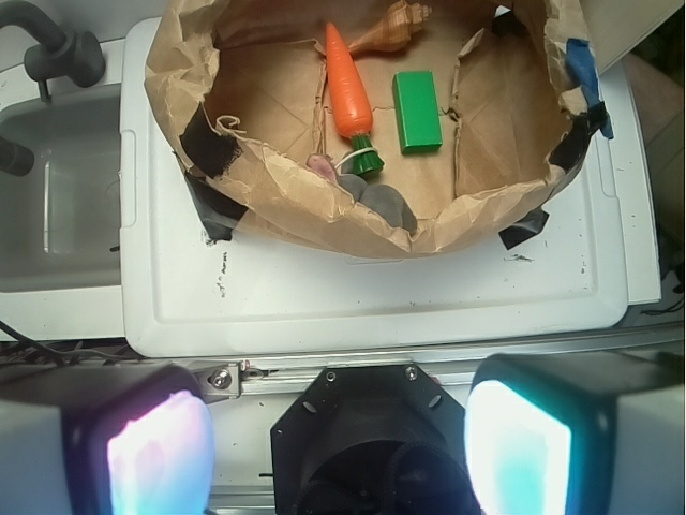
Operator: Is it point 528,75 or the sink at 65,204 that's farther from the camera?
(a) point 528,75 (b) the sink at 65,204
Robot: b
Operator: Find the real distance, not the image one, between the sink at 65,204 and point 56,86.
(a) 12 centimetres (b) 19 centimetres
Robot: a
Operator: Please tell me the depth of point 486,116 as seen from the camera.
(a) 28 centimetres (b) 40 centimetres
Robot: a
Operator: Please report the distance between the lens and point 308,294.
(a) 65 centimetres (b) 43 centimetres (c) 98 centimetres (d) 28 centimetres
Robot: d
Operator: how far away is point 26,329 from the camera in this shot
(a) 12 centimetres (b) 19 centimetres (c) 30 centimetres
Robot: c
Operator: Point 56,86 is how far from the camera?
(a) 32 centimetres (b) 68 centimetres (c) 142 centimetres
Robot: a
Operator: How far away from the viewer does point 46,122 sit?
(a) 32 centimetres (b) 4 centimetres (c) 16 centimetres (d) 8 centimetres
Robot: a
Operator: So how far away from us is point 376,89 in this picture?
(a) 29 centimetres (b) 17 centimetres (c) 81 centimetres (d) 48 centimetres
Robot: a
